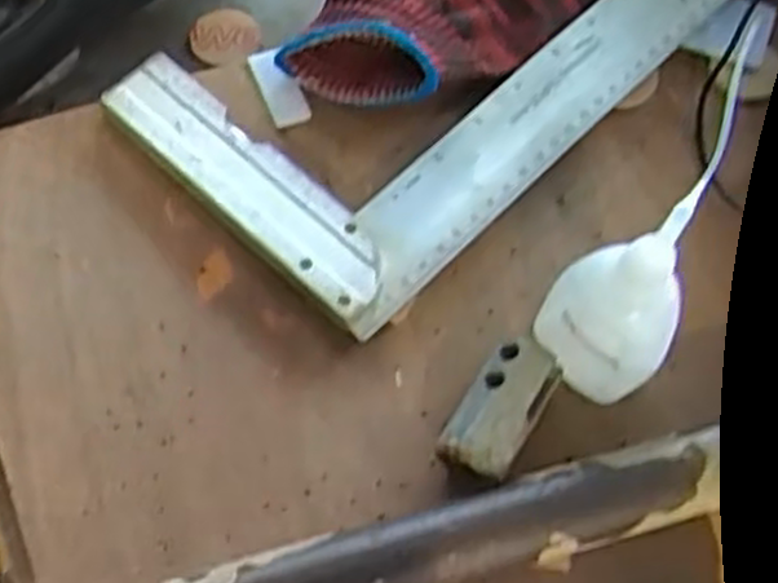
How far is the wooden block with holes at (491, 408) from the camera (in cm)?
36.1
